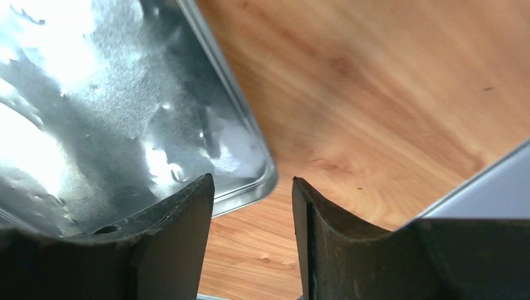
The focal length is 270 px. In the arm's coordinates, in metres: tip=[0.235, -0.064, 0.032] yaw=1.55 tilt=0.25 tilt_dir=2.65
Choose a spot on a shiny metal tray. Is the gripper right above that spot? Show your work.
Shiny metal tray: at (127, 120)
Where the gripper would land: (248, 155)
Error right in the picture ≈ -0.065 m
Error up in the picture ≈ 0.031 m
Picture right, in the arm's axes = (cos(yaw), sin(yaw)) = (cos(1.55), sin(1.55)) = (0.021, 1.000)
Picture up, in the arm's axes = (-sin(yaw), cos(yaw)) = (-1.000, 0.021)
Move = error right * picture right + error up * picture up = -0.065 * (0.021, 1.000) + 0.031 * (-1.000, 0.021) = (-0.032, -0.064) m
Goal = tip + move = (0.235, -0.064) + (-0.032, -0.064) = (0.203, -0.128) m
Distance to move = sqrt((-0.032)^2 + (-0.064)^2) = 0.072 m
Lined up (within 0.02 m)? 0.072 >= 0.02, so no
